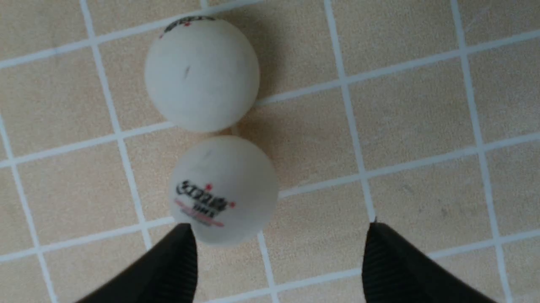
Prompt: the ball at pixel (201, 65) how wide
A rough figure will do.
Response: Around 4 cm

